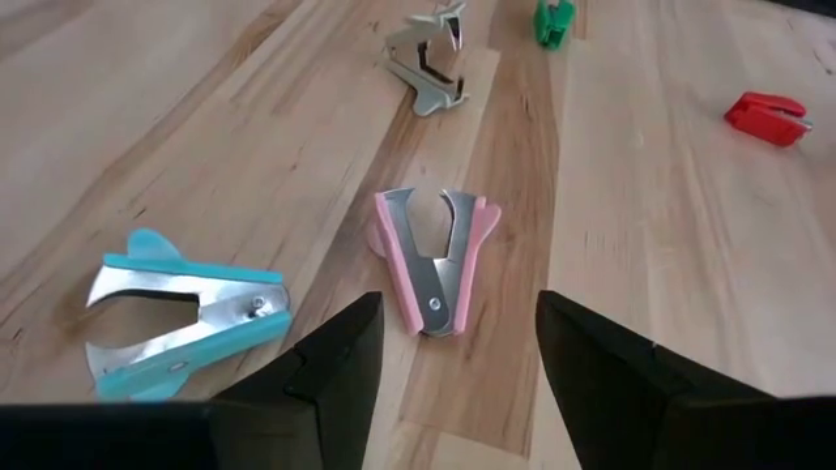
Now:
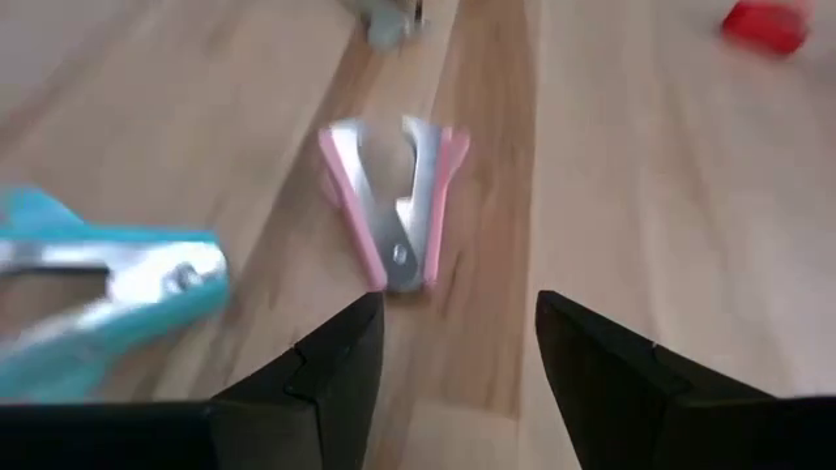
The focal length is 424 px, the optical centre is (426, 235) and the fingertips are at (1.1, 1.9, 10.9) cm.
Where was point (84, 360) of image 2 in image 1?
[173, 373]
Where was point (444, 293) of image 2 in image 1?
[470, 339]
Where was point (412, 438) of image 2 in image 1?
[436, 461]
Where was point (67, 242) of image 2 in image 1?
[170, 273]
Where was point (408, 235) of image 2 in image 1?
[442, 289]
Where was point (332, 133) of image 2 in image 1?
[384, 196]
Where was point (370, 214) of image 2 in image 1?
[411, 267]
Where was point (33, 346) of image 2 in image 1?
[138, 359]
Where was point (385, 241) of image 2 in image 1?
[423, 292]
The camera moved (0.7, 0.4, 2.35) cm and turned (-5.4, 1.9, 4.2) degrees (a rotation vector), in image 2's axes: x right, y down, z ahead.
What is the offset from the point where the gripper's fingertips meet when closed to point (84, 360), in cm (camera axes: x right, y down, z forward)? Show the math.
Match in image 1: (173, 373)
Lens distortion: small
With the camera's turn undone = (173, 373) rotated by (5.4, -1.9, -4.2) degrees = (170, 351)
Parallax in x = 170 - 84 = 86 px
Pixels from centre = 170 - 426 = -256 px
Depth = (focal length * move right - pixels from centre * move ahead) / parallax = (424 * 0.7 - (-256) * 2.35) / 86 = (296.8 - (-601.6)) / 86 = 898.4 / 86 = 10.4 cm
Right of the camera ≈ -8.5 cm
Down from the camera ≈ 3.2 cm
From the fingertips = (right, down, depth) - fingertips = (-8.5, 3.2, 10.4) - (1.1, 1.9, 10.9) = (-9.6, 1.3, -0.5) cm
Would the fingertips close on that exact spot? no
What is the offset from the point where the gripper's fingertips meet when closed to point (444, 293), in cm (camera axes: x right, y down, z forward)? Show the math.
Match in image 1: (470, 339)
Lens distortion: small
With the camera's turn undone = (470, 339) rotated by (5.4, -1.9, -4.2) degrees = (461, 294)
Parallax in x = 461 - 444 = 17 px
Pixels from centre = 461 - 426 = 35 px
Depth = (focal length * move right - pixels from centre * move ahead) / parallax = (424 * 0.7 - 35 * 2.35) / 17 = (296.8 - 82.25) / 17 = 214.55 / 17 = 12.6 cm
Right of the camera = (x - centre x) * depth / focal length = (444 - 426) * 12.6 / 424 = 0.5 cm
Down from the camera = (y - centre y) * depth / focal length = (293 - 235) * 12.6 / 424 = 1.7 cm
From the fingertips = (right, down, depth) - fingertips = (0.5, 1.7, 12.6) - (1.1, 1.9, 10.9) = (-0.6, -0.2, 1.7) cm
Would the fingertips close on that exact spot? no
